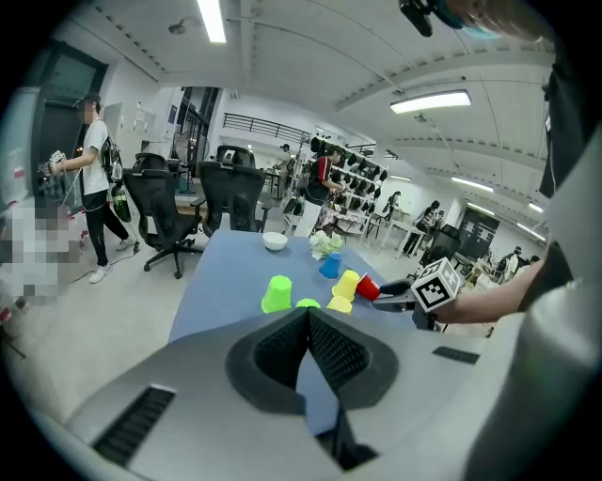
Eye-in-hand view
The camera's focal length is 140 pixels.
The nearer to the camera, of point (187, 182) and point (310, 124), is point (187, 182).
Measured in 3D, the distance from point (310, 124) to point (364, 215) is 4.06 m.
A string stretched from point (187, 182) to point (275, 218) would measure 2.52 m.
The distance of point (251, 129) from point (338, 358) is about 6.32 m.
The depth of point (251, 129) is 4.35 m.
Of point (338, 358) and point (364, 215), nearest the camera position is point (338, 358).
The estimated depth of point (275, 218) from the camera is 3.09 m.
